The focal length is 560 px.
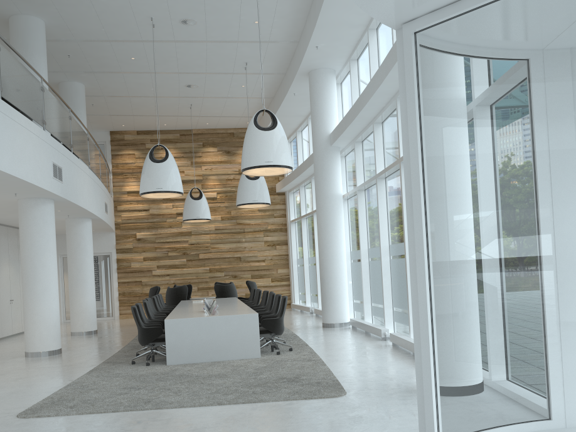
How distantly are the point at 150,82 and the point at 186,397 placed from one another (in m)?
11.1

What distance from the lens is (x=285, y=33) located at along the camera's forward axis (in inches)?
504

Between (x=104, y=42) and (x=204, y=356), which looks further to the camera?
(x=104, y=42)

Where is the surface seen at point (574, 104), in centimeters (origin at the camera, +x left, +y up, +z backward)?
(-164, 64, -324)

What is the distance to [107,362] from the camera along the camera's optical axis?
942 centimetres

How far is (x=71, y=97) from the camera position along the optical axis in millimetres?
15023

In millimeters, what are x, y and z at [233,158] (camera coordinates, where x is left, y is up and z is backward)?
(2000, 2088, -20564)

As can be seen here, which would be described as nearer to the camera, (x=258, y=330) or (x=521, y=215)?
(x=521, y=215)

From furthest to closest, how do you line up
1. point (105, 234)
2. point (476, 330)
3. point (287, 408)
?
1. point (105, 234)
2. point (287, 408)
3. point (476, 330)

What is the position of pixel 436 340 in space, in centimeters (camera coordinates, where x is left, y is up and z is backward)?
(-104, -86, -381)

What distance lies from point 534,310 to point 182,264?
17.5 metres

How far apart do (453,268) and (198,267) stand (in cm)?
1694

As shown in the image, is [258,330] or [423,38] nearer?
[423,38]

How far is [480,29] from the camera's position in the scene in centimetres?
368

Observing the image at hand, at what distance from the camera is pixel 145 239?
785 inches

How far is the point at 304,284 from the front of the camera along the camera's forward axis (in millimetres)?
18616

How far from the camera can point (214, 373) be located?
774 cm

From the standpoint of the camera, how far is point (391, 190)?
10.6 meters

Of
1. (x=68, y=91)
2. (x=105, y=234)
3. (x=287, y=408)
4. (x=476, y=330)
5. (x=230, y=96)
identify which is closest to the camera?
(x=476, y=330)

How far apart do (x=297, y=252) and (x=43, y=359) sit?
11096 mm

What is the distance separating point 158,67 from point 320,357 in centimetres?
911

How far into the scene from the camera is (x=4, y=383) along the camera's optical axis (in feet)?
26.2

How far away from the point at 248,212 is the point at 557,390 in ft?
57.5
